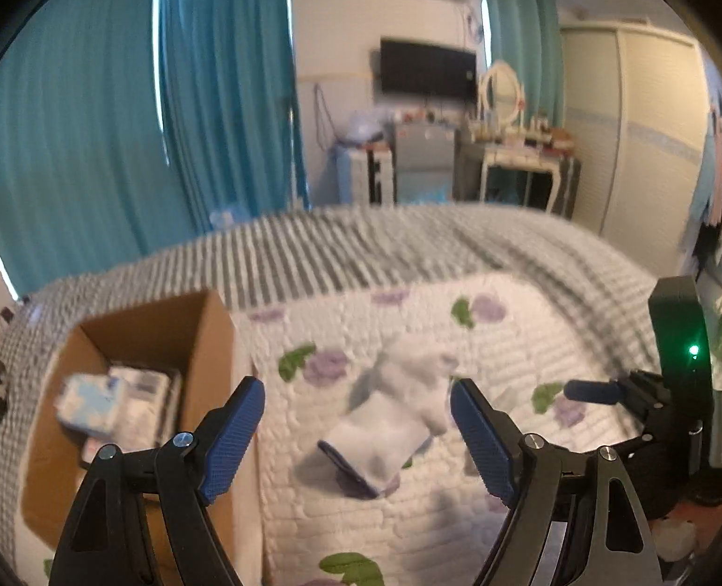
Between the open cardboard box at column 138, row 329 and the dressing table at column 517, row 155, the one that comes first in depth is the open cardboard box.
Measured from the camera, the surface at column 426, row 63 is 1.47 m away.
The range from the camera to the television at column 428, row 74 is 1.53 m.
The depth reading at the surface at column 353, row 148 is 1.55 m.
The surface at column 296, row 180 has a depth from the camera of 1.90 m.
